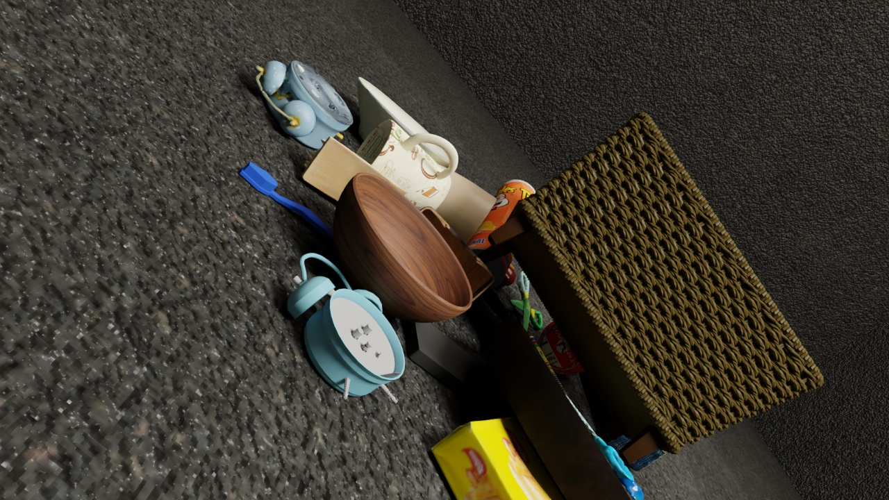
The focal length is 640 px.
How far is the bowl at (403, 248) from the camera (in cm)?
54.8
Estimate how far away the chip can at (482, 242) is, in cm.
88.3
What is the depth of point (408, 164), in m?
0.68
